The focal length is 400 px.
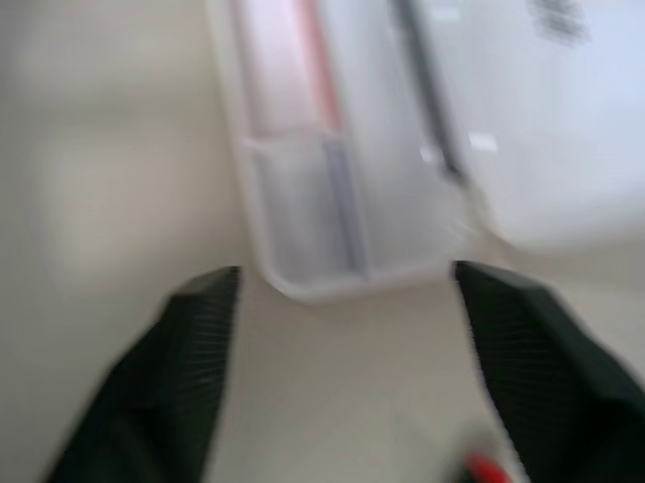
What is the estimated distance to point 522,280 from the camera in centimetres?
7.9

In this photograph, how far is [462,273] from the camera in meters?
0.100

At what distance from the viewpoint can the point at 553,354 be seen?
0.064 m

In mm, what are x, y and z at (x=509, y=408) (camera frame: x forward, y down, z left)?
(76, 32, -37)

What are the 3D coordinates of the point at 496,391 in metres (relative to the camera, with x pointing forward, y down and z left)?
(0.081, 0.031, -0.037)

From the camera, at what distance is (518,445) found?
0.073 metres

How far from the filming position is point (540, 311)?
0.068m

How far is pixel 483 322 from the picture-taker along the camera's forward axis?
87mm

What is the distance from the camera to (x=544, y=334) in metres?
0.066

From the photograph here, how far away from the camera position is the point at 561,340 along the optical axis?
0.063 metres

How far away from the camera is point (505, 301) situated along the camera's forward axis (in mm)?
77
